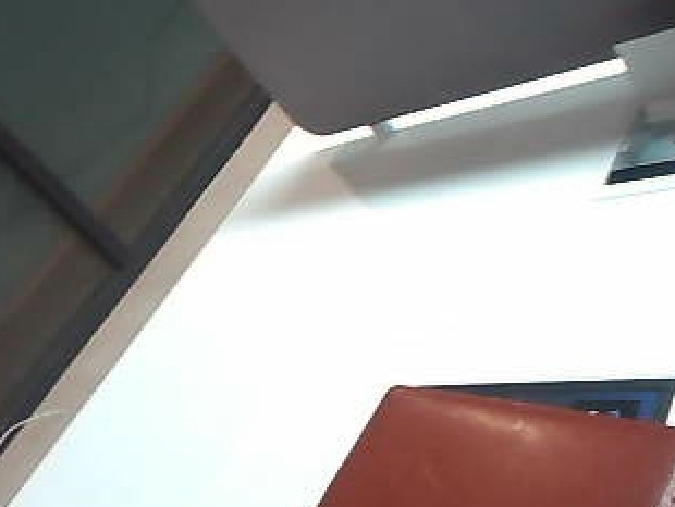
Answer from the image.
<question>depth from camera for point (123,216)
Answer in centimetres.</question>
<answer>about 318.6 cm</answer>
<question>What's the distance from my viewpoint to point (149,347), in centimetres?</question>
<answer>about 99.1 cm</answer>
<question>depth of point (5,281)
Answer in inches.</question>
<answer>about 114.8 in</answer>
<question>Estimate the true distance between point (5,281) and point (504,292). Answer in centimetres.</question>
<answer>about 247.0 cm</answer>
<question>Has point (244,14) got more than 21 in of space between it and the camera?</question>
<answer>yes</answer>
